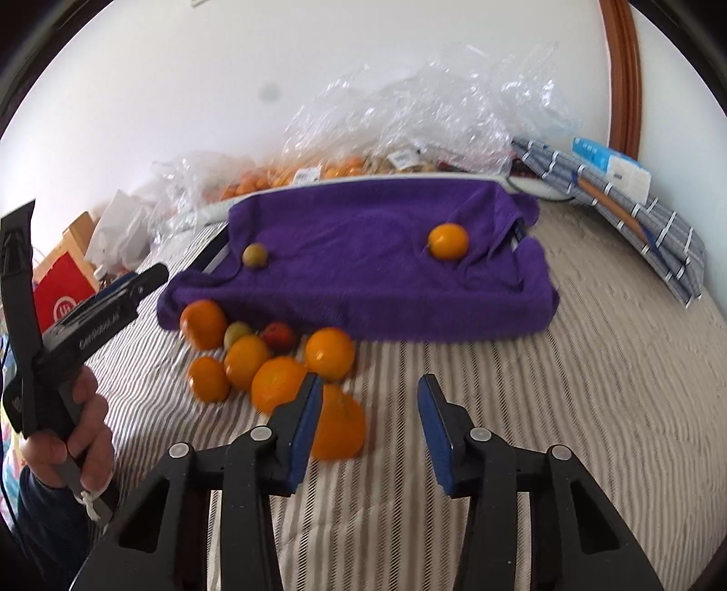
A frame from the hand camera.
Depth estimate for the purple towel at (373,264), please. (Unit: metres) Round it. about 0.25 metres
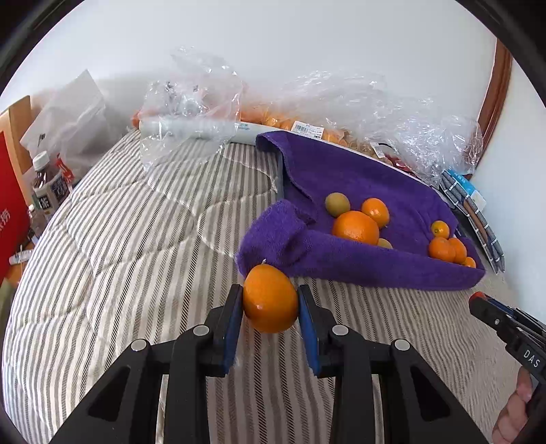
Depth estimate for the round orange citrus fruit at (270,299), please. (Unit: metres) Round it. about 0.10 metres
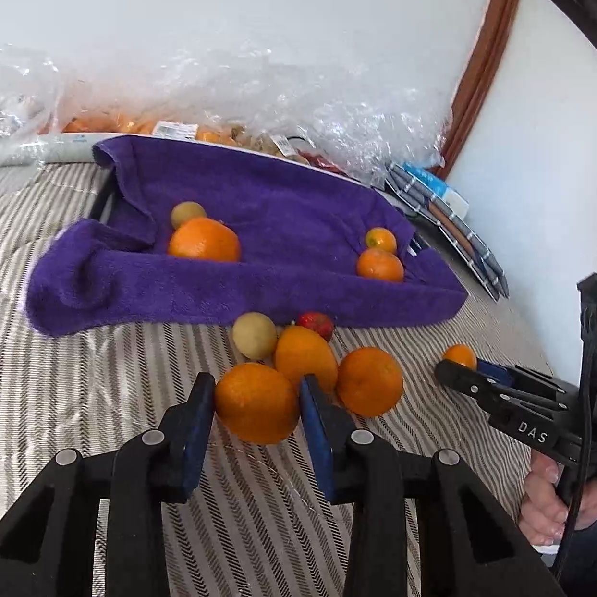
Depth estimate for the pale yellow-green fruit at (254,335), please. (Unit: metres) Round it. about 0.15 metres
